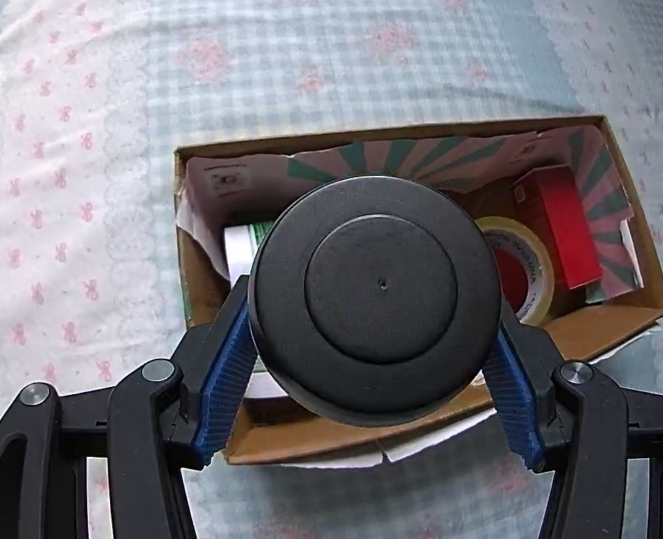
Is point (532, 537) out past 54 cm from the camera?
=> No
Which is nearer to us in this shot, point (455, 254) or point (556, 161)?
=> Point (455, 254)
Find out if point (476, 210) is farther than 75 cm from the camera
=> No
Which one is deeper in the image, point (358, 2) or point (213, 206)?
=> Point (358, 2)
